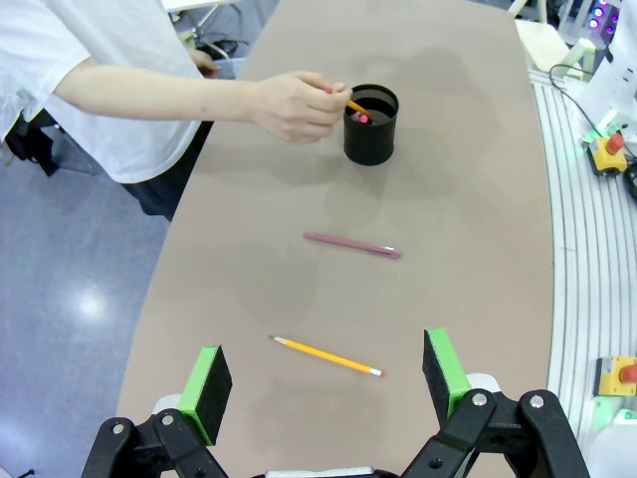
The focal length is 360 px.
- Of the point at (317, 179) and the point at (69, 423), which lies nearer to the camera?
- the point at (317, 179)
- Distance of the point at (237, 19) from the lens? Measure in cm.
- about 224.1 centimeters
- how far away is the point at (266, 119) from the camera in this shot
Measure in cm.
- about 43.0 centimeters
